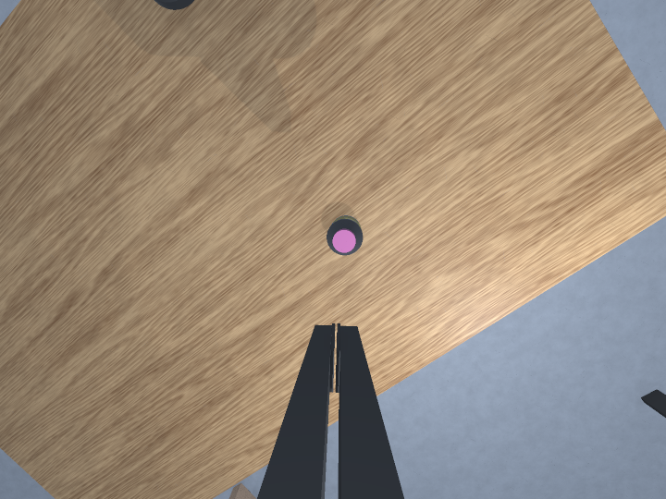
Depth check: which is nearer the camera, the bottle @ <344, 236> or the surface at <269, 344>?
bottle @ <344, 236>
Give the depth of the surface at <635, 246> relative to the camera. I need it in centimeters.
128.7
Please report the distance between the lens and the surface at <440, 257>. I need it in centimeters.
46.2
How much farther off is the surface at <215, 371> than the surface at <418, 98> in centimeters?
11.5
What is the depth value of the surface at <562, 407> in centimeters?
146.8
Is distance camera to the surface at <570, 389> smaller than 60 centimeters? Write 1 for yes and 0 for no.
0
